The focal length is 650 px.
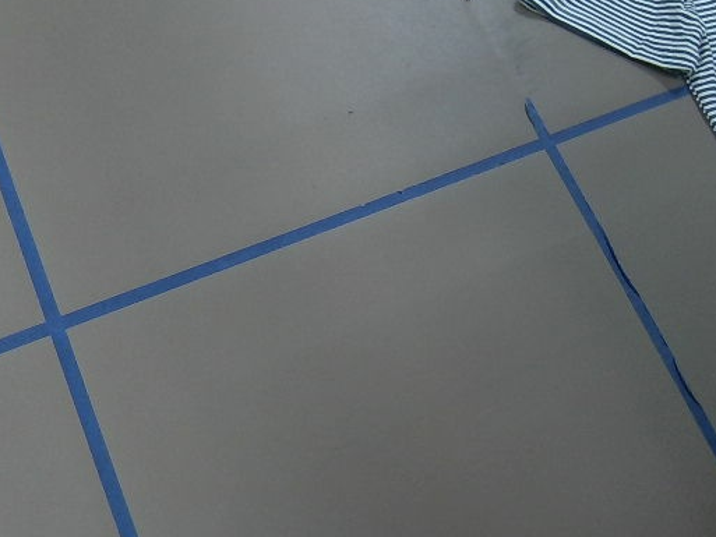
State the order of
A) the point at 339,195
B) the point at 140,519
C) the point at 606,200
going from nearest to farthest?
1. the point at 140,519
2. the point at 339,195
3. the point at 606,200

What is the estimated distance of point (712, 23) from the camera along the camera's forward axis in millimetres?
599

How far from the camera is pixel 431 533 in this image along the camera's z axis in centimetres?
43.2

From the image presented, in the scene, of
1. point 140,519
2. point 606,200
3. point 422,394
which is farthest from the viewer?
point 606,200

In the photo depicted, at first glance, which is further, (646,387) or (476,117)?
(476,117)

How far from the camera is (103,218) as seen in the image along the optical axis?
18.27 inches

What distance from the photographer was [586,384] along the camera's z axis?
0.479 meters

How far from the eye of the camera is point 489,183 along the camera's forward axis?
51.8 cm

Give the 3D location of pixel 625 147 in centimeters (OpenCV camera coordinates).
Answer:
(22.3, -10.1, 54.7)

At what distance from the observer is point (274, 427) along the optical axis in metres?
0.437

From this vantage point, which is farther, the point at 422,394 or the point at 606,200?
the point at 606,200

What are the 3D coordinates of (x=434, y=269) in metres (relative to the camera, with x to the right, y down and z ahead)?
(0.058, 0.001, 0.489)

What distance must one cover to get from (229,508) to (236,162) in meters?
0.248

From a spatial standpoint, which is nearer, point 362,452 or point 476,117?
point 362,452

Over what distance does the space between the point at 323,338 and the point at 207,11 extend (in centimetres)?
28.3

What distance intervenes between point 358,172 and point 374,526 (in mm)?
258

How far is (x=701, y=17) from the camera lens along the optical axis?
23.57 inches

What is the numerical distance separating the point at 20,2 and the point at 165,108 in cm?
14.5

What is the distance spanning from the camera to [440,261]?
1.614ft

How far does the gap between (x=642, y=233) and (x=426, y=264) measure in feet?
0.595

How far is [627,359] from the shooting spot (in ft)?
1.608

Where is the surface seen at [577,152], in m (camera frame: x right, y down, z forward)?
(0.180, -0.095, 0.539)

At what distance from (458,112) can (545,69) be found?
0.092 m
